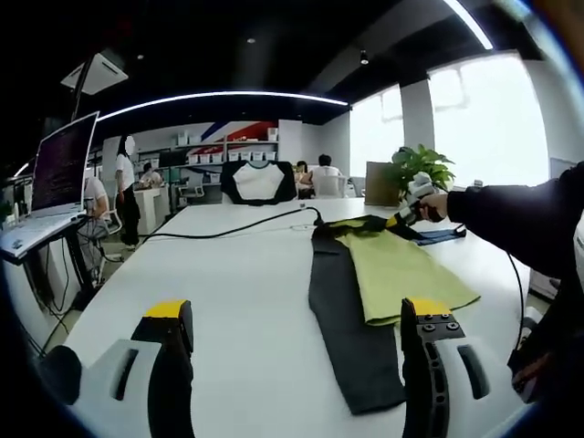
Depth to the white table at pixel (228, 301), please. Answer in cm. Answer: 23.0 centimetres
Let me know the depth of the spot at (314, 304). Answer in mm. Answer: 227 millimetres
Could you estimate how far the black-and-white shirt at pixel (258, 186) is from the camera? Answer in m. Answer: 1.159 metres
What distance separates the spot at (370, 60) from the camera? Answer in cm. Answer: 204.2 centimetres
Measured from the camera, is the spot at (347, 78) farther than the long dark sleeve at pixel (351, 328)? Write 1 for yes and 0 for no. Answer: 1
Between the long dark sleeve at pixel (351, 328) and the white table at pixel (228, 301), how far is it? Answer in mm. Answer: 161 millimetres
